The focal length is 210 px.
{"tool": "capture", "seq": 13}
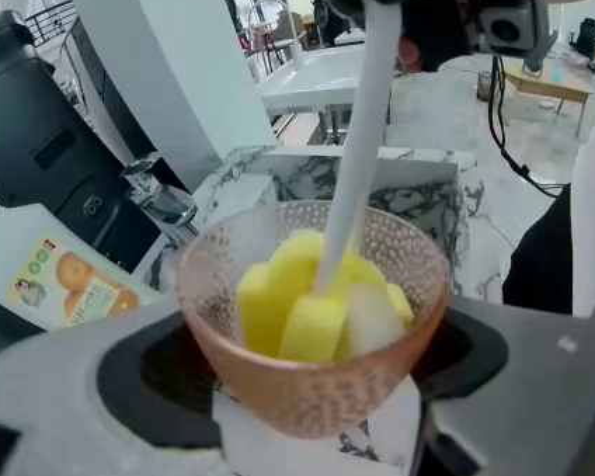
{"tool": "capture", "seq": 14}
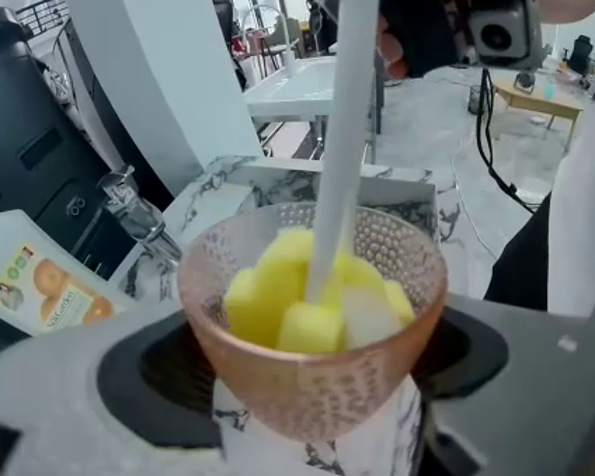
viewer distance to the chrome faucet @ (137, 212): 20.6 centimetres
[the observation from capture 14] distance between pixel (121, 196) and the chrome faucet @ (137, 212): 4.1 centimetres
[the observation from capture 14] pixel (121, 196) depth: 21.2 centimetres
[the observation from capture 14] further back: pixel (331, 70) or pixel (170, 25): pixel (331, 70)
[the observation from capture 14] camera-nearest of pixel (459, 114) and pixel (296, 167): pixel (296, 167)
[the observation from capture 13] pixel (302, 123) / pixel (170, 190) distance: 147.3 centimetres
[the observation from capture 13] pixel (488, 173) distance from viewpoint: 108.2 centimetres
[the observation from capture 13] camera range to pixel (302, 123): 144.4 centimetres
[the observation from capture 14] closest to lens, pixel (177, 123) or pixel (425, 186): pixel (425, 186)
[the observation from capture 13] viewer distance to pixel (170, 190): 22.4 centimetres
